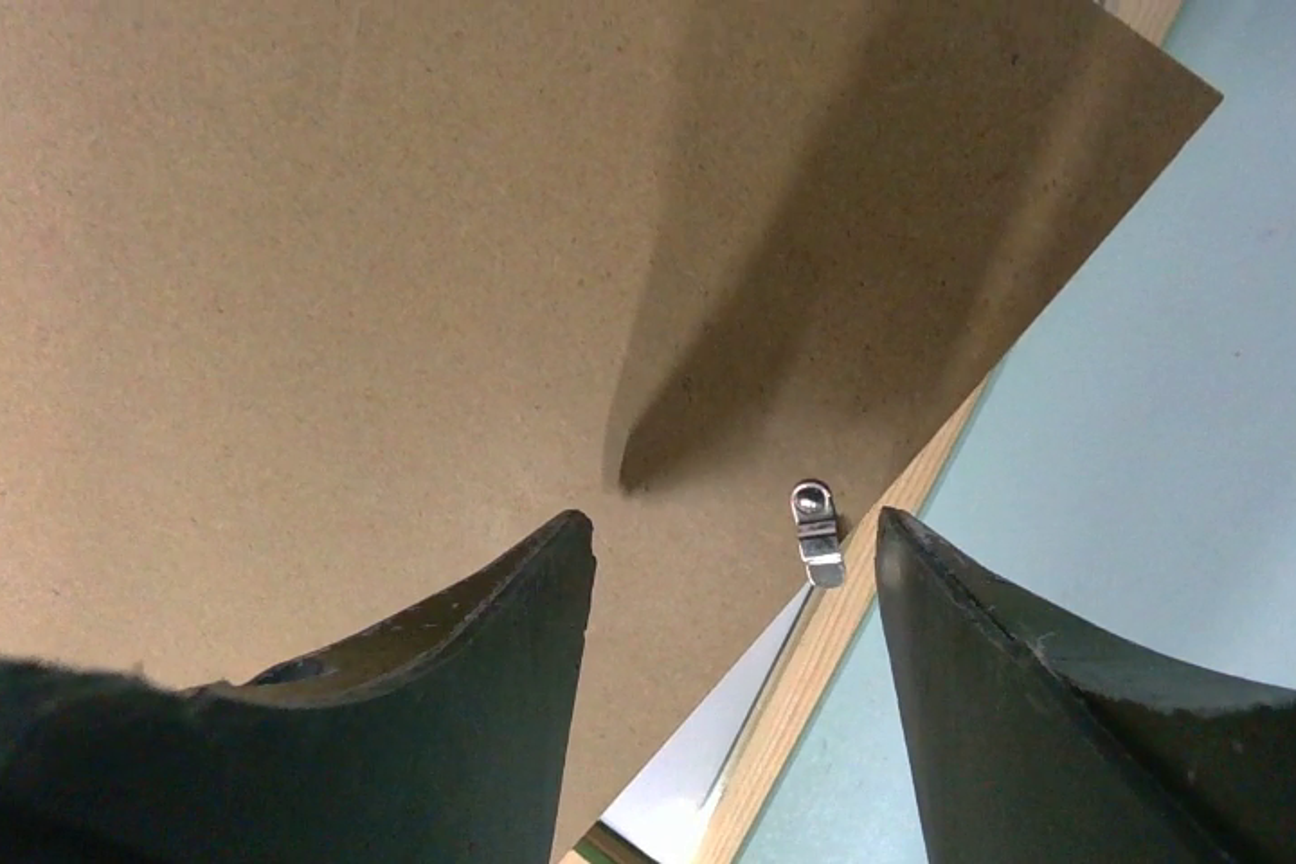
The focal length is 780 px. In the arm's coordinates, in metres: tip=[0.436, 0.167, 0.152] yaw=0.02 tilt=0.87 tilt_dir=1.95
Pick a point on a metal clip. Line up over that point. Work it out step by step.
Metal clip: at (816, 521)
Where the gripper would land: (747, 517)
Error right in the picture ≈ 0.013 m
Error up in the picture ≈ -0.001 m
Picture right, in the arm's axes = (cos(yaw), sin(yaw)) = (cos(0.02), sin(0.02)) = (1.000, 0.020)
Picture up, in the arm's axes = (-sin(yaw), cos(yaw)) = (-0.020, 1.000)
Move = error right × picture right + error up × picture up = 0.013 × (1.000, 0.020) + (-0.001) × (-0.020, 1.000) = (0.013, -0.001) m
New position = tip + move = (0.436, 0.167) + (0.013, -0.001) = (0.449, 0.166) m
Distance to move = √(0.013² + (-0.001)²) = 0.013 m
Lined up already (within 0.02 m)? 0.013 < 0.02, so yes
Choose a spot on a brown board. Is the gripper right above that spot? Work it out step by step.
Brown board: at (445, 269)
Where the gripper would land: (747, 517)
Error right in the picture ≈ -0.052 m
Error up in the picture ≈ 0.048 m
Picture right, in the arm's axes = (cos(yaw), sin(yaw)) = (cos(0.02), sin(0.02)) = (1.000, 0.020)
Picture up, in the arm's axes = (-sin(yaw), cos(yaw)) = (-0.020, 1.000)
Move = error right × picture right + error up × picture up = -0.052 × (1.000, 0.020) + 0.048 × (-0.020, 1.000) = (-0.053, 0.047) m
New position = tip + move = (0.436, 0.167) + (-0.053, 0.047) = (0.383, 0.214) m
Distance to move = √((-0.053)² + 0.047²) = 0.071 m
Lined up (within 0.02 m)? 0.071 ≥ 0.02, so no
